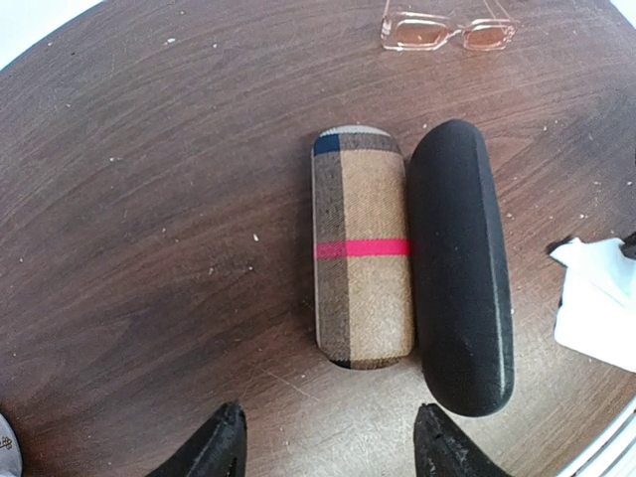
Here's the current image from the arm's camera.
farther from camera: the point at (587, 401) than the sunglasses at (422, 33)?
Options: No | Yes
No
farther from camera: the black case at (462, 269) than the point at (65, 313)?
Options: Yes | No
No
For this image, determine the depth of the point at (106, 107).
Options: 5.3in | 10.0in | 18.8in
10.0in
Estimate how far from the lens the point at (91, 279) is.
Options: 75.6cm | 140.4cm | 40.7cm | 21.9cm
21.9cm
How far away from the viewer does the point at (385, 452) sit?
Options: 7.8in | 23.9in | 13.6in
7.8in
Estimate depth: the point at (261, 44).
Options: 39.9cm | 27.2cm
27.2cm
